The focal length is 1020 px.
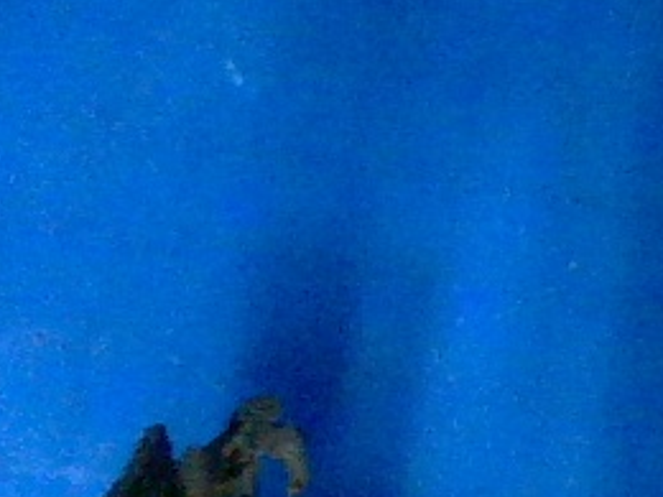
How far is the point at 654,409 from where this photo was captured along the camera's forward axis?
0.727 ft

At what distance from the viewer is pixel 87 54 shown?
0.234 metres

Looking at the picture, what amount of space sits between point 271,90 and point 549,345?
0.278 ft

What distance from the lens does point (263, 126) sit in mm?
232

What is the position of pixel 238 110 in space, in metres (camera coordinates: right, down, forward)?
(-0.020, -0.031, 0.232)

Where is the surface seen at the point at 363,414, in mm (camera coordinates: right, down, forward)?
(7, 35, 219)

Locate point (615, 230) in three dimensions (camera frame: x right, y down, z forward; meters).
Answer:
(0.066, -0.004, 0.231)

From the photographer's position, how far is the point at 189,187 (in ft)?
0.747

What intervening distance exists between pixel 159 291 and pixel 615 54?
12.0 centimetres

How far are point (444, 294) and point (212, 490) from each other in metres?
0.141

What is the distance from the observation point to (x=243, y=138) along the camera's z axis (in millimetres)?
231

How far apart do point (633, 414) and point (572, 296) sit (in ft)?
0.098

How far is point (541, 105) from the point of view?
0.237 m

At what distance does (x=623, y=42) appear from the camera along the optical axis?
0.242 meters

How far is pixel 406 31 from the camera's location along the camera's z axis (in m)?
0.239

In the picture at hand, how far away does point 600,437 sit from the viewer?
22.0cm

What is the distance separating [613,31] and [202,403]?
130 mm
